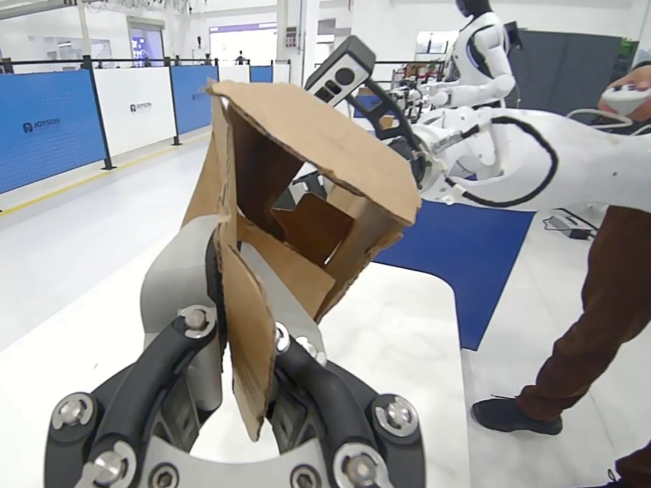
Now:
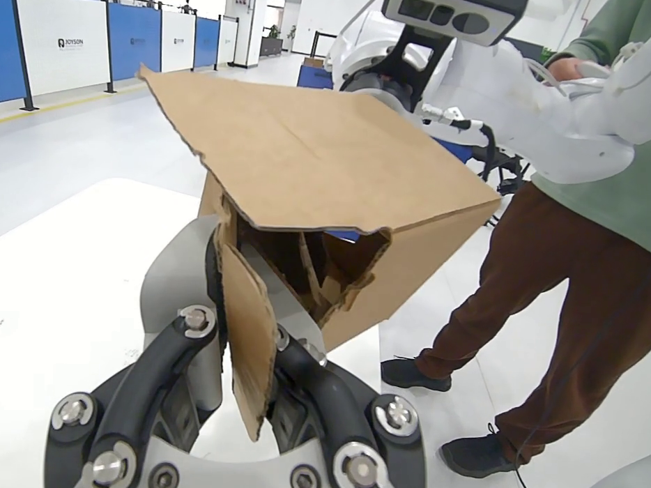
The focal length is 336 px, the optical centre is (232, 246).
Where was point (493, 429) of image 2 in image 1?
[614, 477]
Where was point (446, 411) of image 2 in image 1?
[558, 458]
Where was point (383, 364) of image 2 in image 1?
[478, 405]
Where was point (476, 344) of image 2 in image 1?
[586, 379]
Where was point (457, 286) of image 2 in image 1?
[559, 312]
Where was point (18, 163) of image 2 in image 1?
[100, 216]
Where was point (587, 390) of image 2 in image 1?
out of view
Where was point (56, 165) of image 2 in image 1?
[132, 215]
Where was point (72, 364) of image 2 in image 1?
hidden
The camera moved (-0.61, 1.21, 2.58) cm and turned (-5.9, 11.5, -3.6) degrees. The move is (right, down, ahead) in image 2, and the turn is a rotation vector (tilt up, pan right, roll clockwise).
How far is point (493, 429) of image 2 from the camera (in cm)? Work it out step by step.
Match in image 1: (614, 477)
Lens distortion: too large to triangulate
Estimated depth ~ 103.3 cm
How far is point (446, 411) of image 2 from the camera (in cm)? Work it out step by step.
Match in image 1: (558, 458)
Lens distortion: too large to triangulate
Estimated depth ~ 111.7 cm
